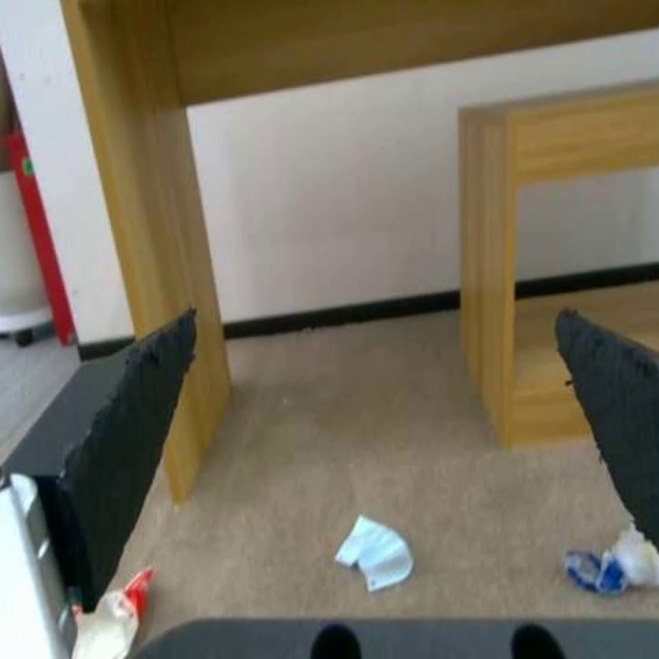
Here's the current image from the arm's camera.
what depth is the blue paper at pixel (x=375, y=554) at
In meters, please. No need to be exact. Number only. 0.69
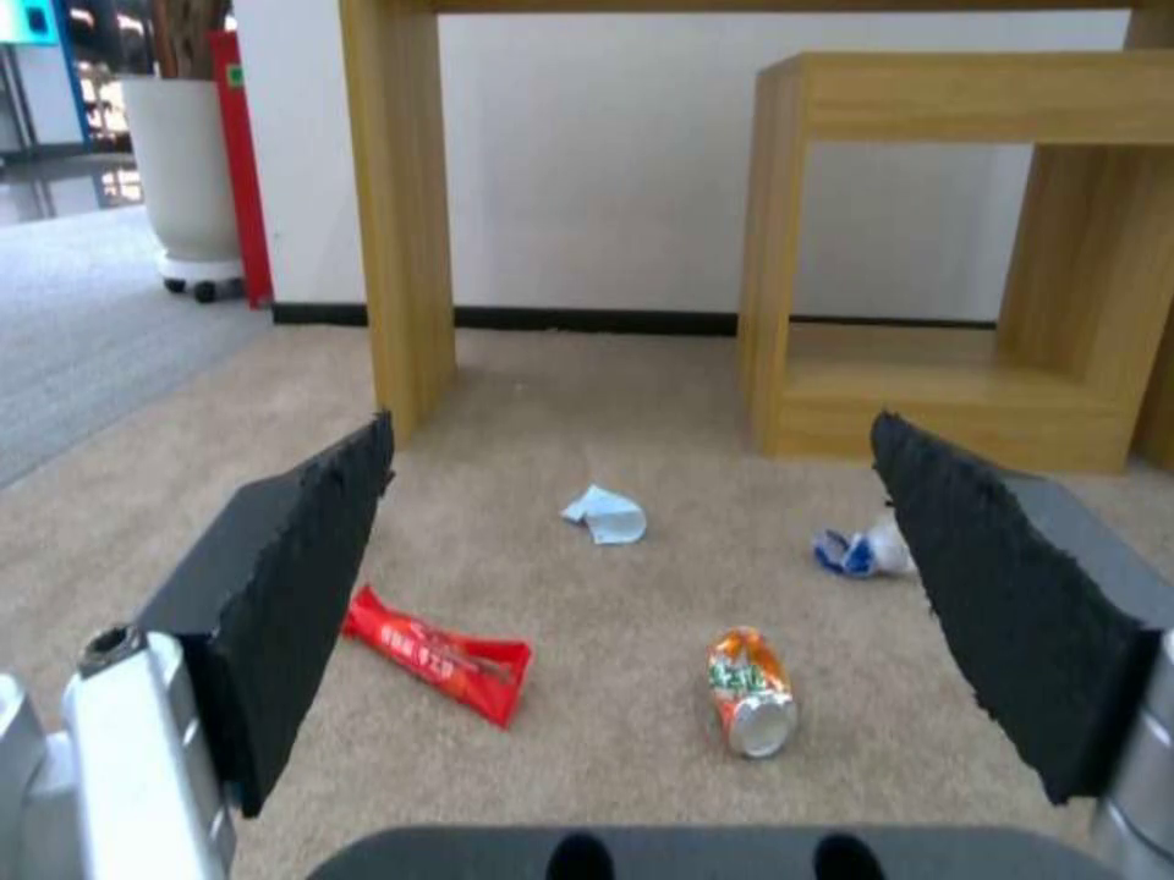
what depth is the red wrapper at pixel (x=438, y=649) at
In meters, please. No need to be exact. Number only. 0.60
